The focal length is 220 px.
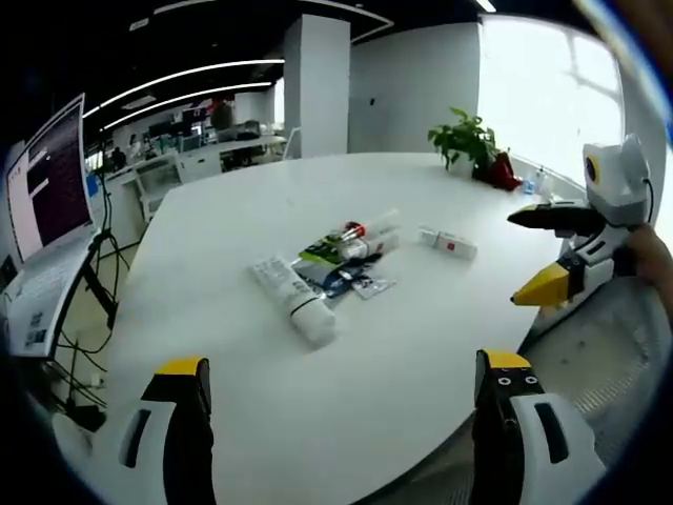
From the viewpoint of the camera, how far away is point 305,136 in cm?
261.0

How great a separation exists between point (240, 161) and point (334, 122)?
60.51 inches

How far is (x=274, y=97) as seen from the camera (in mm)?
4455

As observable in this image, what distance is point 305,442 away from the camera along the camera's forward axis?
5.64 inches

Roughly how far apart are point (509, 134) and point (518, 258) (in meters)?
2.29

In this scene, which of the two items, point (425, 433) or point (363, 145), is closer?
point (425, 433)

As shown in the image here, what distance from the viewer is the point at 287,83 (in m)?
2.38

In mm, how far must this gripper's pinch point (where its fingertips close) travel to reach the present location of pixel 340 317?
151

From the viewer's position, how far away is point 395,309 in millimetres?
282

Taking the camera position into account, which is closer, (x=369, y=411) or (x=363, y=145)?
(x=369, y=411)

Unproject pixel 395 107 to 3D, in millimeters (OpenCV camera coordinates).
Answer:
(785, -2077, 2646)

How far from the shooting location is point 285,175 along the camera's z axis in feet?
2.73

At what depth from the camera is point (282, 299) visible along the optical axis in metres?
0.26

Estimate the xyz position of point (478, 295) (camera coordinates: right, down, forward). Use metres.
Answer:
(0.218, 0.067, 0.300)

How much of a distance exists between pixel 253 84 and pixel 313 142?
3417mm

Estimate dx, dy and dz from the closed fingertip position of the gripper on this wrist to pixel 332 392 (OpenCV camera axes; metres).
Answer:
(-0.006, 0.088, 0.065)

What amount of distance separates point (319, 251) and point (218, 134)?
12.153 feet

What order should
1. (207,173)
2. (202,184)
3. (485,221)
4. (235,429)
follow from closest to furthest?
(235,429) → (485,221) → (202,184) → (207,173)

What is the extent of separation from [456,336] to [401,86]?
334.2 centimetres

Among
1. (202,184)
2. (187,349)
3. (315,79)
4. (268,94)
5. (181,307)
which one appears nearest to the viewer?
(187,349)

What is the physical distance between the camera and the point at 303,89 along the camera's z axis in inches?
87.94

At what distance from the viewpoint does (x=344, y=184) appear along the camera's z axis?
0.72 metres

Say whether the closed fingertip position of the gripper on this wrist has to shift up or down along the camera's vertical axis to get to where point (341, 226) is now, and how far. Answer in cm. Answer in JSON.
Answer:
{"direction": "up", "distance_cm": 10.5}

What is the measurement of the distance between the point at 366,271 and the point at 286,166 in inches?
32.27

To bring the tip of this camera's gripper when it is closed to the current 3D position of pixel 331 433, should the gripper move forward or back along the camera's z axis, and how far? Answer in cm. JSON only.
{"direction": "forward", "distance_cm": 2.8}

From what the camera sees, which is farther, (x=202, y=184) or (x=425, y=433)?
(x=202, y=184)

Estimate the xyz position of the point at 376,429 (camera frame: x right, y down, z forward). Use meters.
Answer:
(0.033, 0.163, 0.155)
